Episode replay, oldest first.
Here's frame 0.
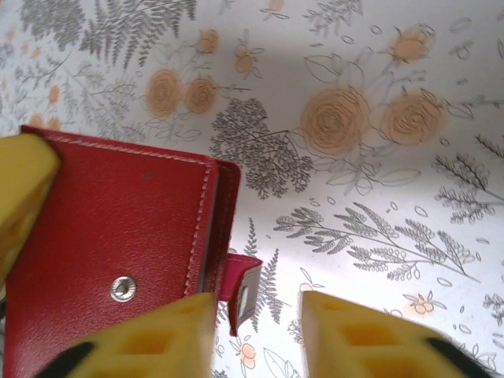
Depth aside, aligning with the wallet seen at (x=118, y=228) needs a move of 0.050 m to the left and 0.011 m up.
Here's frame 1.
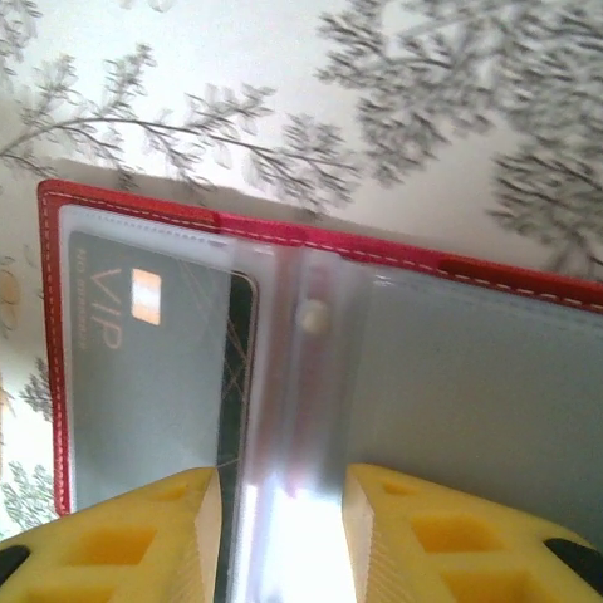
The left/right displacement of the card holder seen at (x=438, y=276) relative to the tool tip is 0.024 m to the right.
